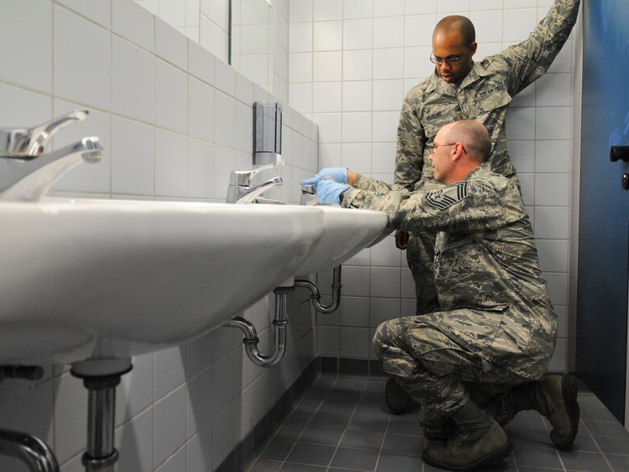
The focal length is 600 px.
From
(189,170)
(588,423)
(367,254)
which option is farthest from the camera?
(367,254)

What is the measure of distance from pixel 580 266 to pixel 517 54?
3.10 feet

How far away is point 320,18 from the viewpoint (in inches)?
115

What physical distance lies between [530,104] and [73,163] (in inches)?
100

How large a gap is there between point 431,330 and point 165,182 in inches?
37.7

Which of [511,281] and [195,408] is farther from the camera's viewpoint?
[511,281]

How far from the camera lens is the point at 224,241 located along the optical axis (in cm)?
53

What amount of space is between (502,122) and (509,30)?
0.49m

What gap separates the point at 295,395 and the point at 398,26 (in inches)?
68.9

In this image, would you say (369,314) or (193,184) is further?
(369,314)

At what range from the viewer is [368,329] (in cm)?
293

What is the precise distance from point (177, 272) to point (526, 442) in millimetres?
1924

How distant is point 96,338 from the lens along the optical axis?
1.80 feet

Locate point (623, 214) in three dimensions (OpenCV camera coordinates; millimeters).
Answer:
(1042, -74, 2042)

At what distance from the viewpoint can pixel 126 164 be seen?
1.17m

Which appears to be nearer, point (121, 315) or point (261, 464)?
point (121, 315)

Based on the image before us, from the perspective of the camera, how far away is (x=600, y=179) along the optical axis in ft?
7.56

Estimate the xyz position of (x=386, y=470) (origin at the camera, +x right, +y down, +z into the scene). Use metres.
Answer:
(0.22, 0.72, 1.87)

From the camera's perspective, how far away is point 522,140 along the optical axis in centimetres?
274

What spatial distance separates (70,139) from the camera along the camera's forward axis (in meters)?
1.01

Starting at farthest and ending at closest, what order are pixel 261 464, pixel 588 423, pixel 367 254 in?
1. pixel 367 254
2. pixel 588 423
3. pixel 261 464

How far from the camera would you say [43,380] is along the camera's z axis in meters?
0.94

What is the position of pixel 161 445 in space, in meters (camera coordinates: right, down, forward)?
(-0.34, 0.46, 1.33)
